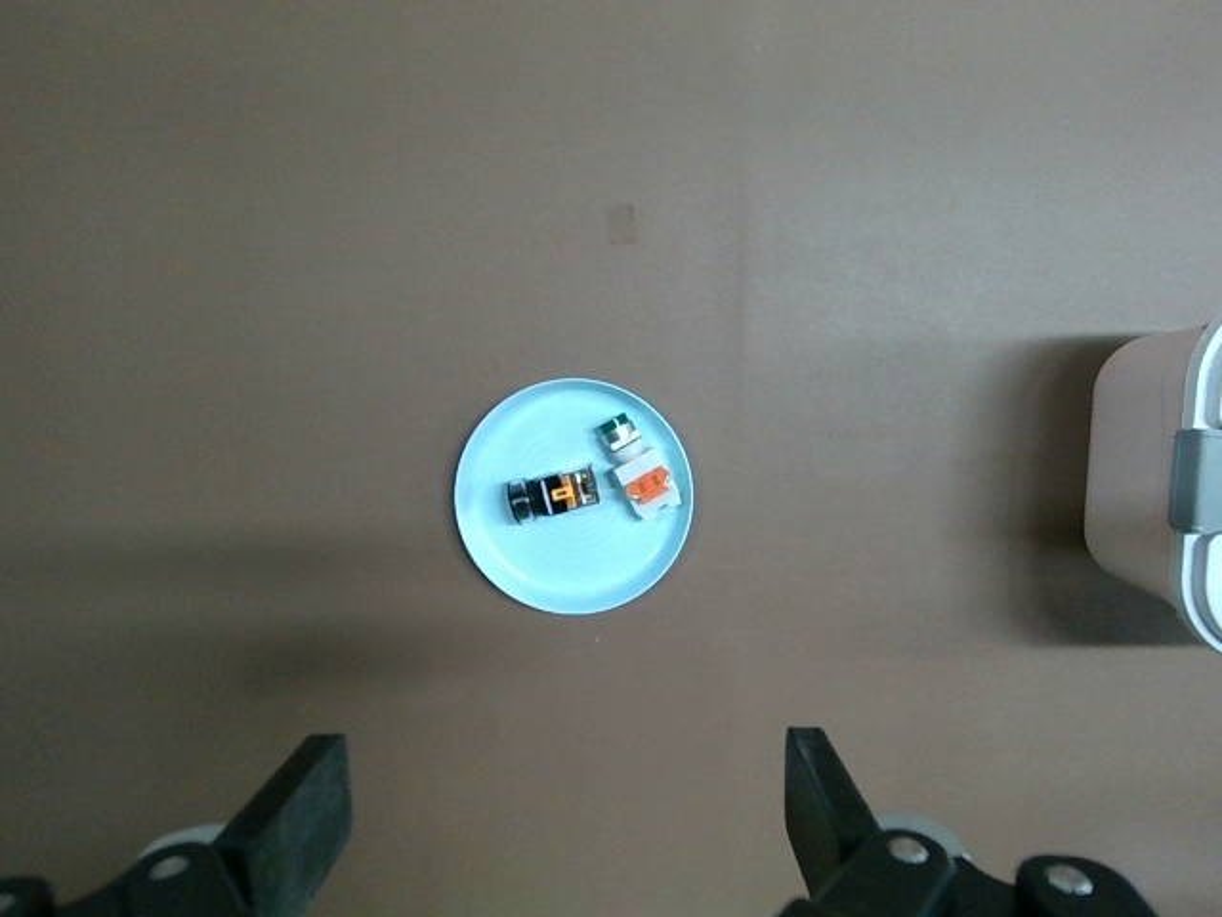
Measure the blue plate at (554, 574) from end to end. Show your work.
Real span ≈ 18.7 cm
Opposite edges: (453, 496), (694, 496)
Span in the image = 694 - 453 = 241 px
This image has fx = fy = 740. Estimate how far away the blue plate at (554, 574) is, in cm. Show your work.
Depth = focal length × real span / span in the image = 740 × 18.7 / 241 = 57.4 cm
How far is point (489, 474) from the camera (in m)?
0.578
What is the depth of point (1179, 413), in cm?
46.9
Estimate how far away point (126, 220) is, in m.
0.553
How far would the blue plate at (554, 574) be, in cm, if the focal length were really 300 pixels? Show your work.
Depth = focal length × real span / span in the image = 300 × 18.7 / 241 = 23.3 cm
